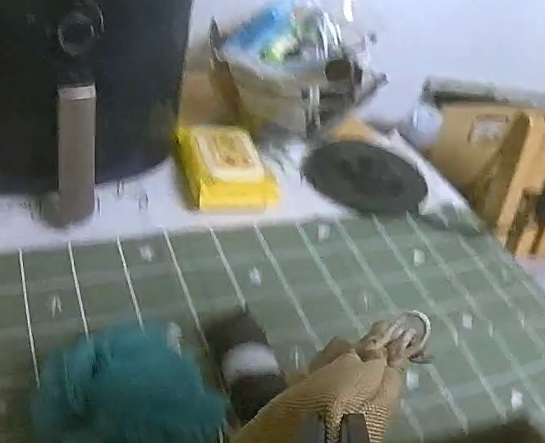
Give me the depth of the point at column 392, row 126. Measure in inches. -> 42.9 in
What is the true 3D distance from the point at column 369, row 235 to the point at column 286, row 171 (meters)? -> 0.133 m
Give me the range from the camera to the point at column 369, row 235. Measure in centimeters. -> 66.7 cm
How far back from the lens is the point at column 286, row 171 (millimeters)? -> 728 mm
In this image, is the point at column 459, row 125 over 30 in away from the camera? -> yes
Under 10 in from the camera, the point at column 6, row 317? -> no
